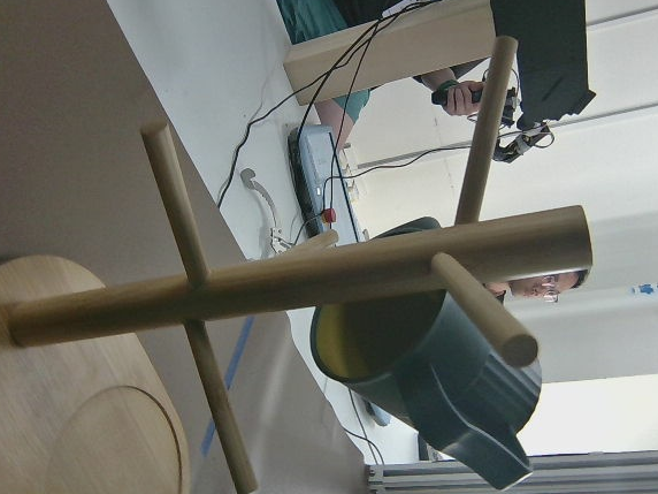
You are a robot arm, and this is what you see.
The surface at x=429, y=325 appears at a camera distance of 22.4 cm.
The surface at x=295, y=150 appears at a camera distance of 101.2 cm.
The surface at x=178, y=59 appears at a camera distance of 69.8 cm.
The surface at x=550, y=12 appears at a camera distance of 93.1 cm.
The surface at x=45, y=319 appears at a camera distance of 27.6 cm.
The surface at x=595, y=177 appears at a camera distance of 261.1 cm.
